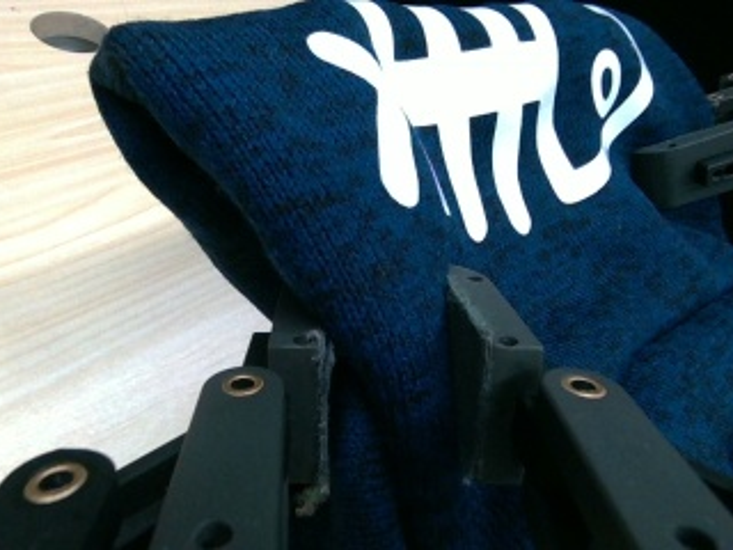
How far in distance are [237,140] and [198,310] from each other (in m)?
0.176

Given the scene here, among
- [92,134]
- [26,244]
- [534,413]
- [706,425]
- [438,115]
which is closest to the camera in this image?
[534,413]

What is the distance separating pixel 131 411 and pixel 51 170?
0.142 metres

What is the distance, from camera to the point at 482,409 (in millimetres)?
78

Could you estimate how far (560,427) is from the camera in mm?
65

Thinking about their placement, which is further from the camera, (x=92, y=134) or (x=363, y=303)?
(x=92, y=134)

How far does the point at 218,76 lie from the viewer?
77 mm

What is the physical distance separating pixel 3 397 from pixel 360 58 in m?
0.186

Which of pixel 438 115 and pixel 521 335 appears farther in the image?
pixel 438 115

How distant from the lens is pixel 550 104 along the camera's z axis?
0.163 metres

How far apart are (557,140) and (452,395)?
112mm

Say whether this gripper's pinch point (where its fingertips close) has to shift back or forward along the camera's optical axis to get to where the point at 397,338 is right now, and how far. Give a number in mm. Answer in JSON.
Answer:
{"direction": "back", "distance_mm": 28}

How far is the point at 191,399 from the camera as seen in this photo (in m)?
0.209

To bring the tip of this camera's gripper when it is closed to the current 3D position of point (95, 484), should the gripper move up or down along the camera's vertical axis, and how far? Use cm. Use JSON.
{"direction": "down", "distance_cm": 1.7}

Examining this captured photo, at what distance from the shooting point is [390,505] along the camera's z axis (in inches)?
3.44

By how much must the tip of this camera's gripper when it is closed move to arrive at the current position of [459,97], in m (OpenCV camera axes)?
(0.020, -0.051, 0.010)

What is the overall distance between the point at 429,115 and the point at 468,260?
0.036m

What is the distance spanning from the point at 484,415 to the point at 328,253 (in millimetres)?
35

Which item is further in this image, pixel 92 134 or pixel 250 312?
pixel 92 134

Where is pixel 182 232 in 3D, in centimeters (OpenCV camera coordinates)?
(-9.9, -2.3, 26.1)

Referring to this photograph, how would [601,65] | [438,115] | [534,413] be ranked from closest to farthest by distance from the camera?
[534,413] → [438,115] → [601,65]

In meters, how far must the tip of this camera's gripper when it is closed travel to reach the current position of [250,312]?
0.147

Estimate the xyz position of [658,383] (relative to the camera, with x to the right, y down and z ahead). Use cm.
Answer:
(9.3, 3.5, 16.4)

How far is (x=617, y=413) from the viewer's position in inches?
2.64

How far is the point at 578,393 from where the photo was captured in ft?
0.232

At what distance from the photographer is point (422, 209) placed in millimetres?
95

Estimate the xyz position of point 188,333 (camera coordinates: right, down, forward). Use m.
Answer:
(-0.083, 0.027, 0.227)
